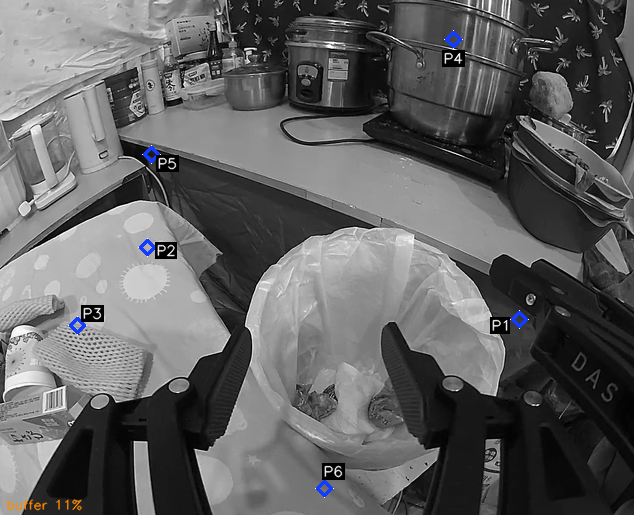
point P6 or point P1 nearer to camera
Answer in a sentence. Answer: Point P6 is nearer the lens.
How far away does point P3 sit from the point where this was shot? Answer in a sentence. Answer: That's 9.0in.
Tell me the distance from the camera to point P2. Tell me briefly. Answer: Estimated at 13.9in.
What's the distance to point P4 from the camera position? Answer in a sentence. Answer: It's about 12.7in away.
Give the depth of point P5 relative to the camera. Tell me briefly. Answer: Estimated at 27.8in.
